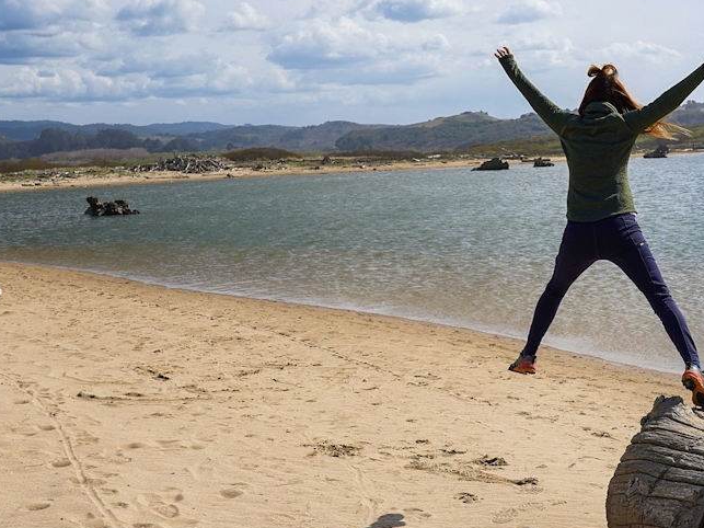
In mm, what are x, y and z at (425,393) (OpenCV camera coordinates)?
(876, 1527, 9948)

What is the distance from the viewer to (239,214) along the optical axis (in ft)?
149

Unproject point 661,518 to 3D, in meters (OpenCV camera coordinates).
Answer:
(1.73, 1.43, 4.56)

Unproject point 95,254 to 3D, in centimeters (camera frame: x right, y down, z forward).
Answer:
(-836, -32, 2973)

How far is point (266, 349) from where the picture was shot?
1267 centimetres

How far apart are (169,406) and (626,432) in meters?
4.73

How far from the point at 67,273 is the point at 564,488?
20462mm

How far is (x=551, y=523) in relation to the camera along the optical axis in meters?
5.93

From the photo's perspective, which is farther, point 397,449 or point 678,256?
point 678,256

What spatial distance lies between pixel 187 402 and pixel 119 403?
2.18ft

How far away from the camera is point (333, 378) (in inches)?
424

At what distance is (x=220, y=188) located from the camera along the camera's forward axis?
244 feet

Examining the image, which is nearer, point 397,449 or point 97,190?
point 397,449

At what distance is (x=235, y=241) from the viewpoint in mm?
31779

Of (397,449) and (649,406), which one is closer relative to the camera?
(397,449)

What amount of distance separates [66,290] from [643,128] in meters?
16.9

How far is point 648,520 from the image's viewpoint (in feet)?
15.3

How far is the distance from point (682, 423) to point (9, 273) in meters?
22.5

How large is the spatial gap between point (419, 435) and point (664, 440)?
11.7 ft

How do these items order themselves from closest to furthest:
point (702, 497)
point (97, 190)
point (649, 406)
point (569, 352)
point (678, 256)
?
point (702, 497) < point (649, 406) < point (569, 352) < point (678, 256) < point (97, 190)

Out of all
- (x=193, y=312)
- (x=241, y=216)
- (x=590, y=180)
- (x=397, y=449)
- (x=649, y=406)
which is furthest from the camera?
(x=241, y=216)

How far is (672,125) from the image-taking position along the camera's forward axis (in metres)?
6.40

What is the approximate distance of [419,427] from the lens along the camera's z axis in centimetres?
850
